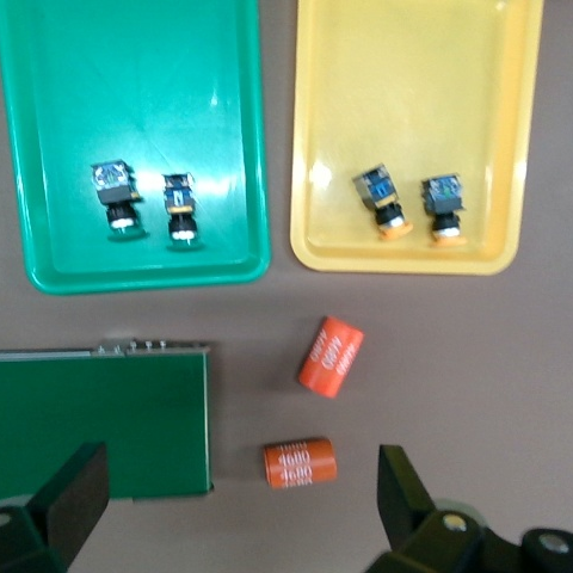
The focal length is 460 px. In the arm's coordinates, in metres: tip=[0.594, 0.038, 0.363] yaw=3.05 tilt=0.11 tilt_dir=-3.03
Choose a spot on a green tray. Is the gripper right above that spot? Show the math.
Green tray: at (148, 84)
Where the gripper would land: (229, 312)
Gap right in the image ≈ -0.079 m
Gap up in the image ≈ 0.247 m
Image right, in the arm's axes = (cos(yaw), sin(yaw)) = (cos(3.05), sin(3.05)) = (-0.996, 0.091)
Image up, in the arm's axes = (-sin(yaw), cos(yaw)) = (-0.091, -0.996)
Move = gap right · image right + gap up · image up = -0.079 · (-0.996, 0.091) + 0.247 · (-0.091, -0.996) = (0.056, -0.253) m
New position = tip + move = (0.594, 0.038) + (0.056, -0.253) = (0.650, -0.215) m
Distance to move = √(0.056² + (-0.253)²) = 0.259 m
Lined up (within 0.02 m)? 0.259 ≥ 0.02, so no
